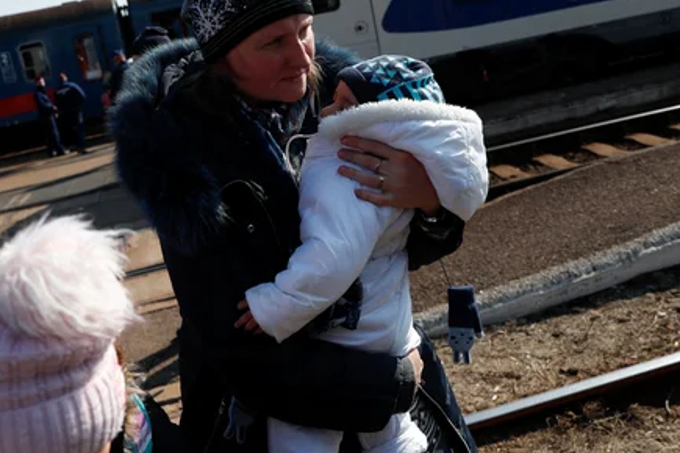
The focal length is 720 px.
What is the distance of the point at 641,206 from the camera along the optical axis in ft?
17.3

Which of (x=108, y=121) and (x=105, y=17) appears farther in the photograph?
(x=105, y=17)

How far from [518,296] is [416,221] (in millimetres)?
2922

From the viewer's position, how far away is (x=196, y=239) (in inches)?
54.8

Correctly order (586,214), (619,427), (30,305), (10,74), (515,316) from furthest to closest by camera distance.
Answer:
(10,74) → (586,214) → (515,316) → (619,427) → (30,305)

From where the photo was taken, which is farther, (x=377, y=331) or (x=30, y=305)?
(x=377, y=331)

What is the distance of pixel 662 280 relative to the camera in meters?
4.46

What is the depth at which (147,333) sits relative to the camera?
529 cm

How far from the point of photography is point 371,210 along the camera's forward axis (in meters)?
1.49

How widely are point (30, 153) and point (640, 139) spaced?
14.8 m

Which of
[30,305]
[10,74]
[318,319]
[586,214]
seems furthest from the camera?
[10,74]

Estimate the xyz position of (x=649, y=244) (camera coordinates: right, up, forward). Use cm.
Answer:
(186, -10, 453)

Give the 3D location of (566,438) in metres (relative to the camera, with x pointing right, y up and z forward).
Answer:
(0.97, -0.91, 3.24)

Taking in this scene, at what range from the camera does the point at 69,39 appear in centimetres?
1712

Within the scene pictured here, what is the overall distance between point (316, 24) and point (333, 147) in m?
9.30

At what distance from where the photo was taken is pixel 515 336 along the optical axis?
4.18 metres

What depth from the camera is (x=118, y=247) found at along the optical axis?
1.19m

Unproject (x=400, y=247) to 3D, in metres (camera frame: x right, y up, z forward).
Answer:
(0.13, -0.05, 1.63)

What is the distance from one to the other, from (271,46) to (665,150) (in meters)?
5.73

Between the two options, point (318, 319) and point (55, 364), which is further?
point (318, 319)

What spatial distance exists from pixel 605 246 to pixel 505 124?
17.5ft

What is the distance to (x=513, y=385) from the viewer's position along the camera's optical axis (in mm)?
3701

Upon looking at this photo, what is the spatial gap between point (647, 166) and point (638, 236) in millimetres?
1632
